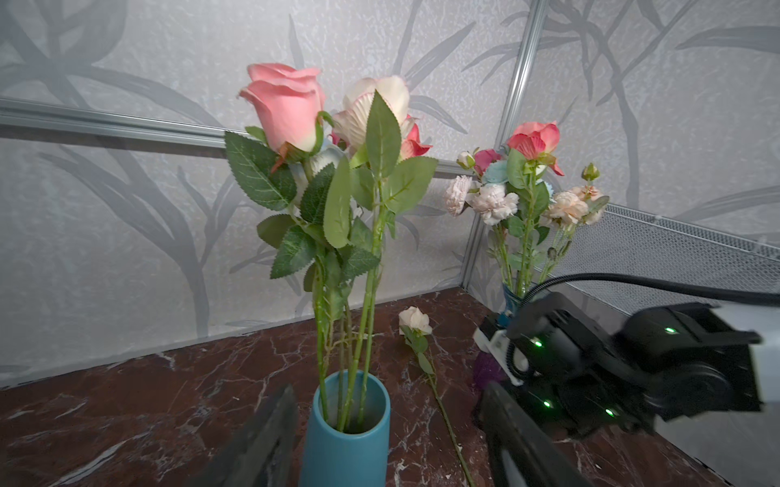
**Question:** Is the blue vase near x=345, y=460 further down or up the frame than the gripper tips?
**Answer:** The blue vase near x=345, y=460 is further down in the frame.

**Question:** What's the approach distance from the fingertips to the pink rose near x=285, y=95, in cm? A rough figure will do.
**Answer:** Along where the gripper points, the separation between its tips and the pink rose near x=285, y=95 is 14 cm.

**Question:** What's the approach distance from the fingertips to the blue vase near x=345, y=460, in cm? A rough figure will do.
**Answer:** Along where the gripper points, the separation between its tips and the blue vase near x=345, y=460 is 6 cm.

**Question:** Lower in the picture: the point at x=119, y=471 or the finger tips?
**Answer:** In the picture, the point at x=119, y=471 appears lower than the finger tips.

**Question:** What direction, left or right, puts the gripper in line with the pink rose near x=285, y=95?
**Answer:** For alignment with the pink rose near x=285, y=95, the direction of travel is left.

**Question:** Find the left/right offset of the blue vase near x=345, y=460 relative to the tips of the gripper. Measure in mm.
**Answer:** Compared with the fingertips, the blue vase near x=345, y=460 sits off to the side by 34 mm left.

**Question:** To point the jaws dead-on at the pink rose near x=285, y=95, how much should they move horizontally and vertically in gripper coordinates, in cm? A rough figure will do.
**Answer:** To line the gripper up with the pink rose near x=285, y=95 in its own frame, it should move 6 cm left and 9 cm up.

